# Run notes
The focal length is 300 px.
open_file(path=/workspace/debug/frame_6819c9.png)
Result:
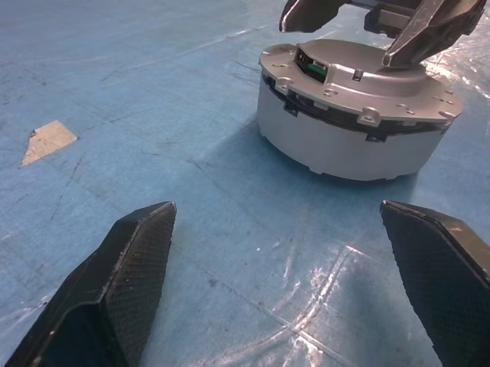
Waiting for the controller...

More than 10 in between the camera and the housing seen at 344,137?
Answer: no
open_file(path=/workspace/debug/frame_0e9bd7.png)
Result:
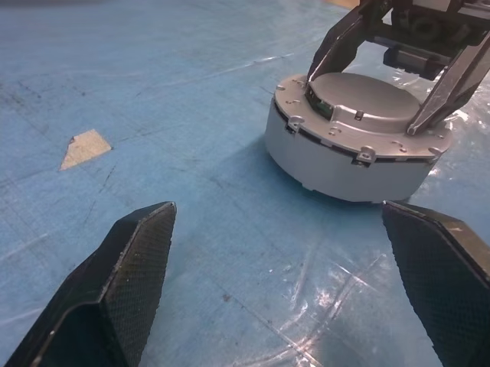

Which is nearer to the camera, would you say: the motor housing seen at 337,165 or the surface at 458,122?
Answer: the motor housing seen at 337,165
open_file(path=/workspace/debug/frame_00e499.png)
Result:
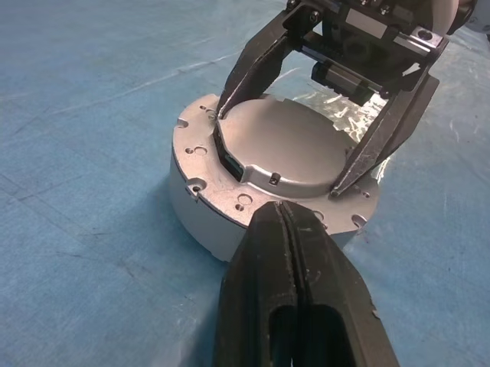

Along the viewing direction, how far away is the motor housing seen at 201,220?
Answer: about 4.4 in
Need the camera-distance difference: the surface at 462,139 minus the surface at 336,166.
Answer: about 5.4 in
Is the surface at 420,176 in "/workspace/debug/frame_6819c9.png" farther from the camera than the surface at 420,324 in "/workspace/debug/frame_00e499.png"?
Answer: yes
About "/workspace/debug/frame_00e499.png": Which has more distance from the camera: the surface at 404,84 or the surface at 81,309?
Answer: the surface at 404,84
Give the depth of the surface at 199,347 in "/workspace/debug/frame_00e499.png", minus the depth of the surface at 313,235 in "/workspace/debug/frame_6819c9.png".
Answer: -0.8 in
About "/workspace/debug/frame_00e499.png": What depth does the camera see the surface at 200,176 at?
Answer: about 4.4 in
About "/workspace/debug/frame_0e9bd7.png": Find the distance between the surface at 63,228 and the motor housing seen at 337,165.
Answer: about 4.9 in
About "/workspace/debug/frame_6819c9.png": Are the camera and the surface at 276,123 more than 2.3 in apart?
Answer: yes
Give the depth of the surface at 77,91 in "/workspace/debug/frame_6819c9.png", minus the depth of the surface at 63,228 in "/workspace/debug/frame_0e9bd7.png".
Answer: 2.5 in
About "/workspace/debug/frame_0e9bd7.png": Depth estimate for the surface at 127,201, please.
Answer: about 5.7 in
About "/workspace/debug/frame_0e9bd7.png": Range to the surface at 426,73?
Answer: about 7.5 in
